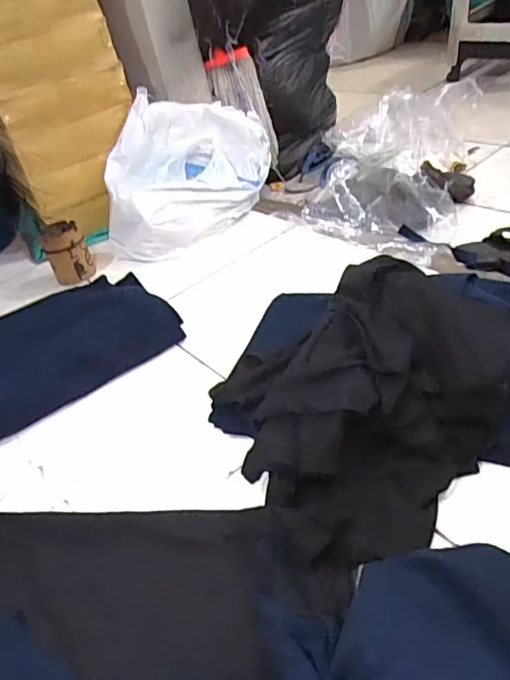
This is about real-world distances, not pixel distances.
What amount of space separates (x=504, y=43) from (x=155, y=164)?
139.0 cm

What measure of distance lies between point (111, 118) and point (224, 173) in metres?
0.343

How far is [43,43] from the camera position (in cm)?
114.4

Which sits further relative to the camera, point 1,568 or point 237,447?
point 237,447

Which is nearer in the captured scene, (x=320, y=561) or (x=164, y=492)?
(x=320, y=561)

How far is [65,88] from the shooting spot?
47.61 inches

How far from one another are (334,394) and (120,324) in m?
0.493

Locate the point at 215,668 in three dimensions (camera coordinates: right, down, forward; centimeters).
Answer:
(-3.4, 28.3, 47.8)

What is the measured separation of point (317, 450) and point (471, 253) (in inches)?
23.51

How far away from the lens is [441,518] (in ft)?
1.916

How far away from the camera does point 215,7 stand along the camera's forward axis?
1174 millimetres

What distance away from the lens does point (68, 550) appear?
0.608 m

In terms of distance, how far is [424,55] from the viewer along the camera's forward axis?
7.004ft

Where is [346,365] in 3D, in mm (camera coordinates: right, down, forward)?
(99, 27, 593)

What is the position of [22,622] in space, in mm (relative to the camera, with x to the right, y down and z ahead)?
(-233, 282, 544)

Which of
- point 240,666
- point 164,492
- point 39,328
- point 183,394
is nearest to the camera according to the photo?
point 240,666

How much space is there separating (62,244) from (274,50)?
2.897ft

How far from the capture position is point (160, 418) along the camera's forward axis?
2.578 ft

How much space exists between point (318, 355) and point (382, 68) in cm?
204.9

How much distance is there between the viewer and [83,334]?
96.2cm

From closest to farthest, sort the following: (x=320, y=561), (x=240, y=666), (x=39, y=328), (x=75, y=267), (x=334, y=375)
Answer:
(x=240, y=666) → (x=320, y=561) → (x=334, y=375) → (x=39, y=328) → (x=75, y=267)

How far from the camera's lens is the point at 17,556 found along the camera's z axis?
1.989 ft

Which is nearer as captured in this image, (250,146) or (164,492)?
(164,492)
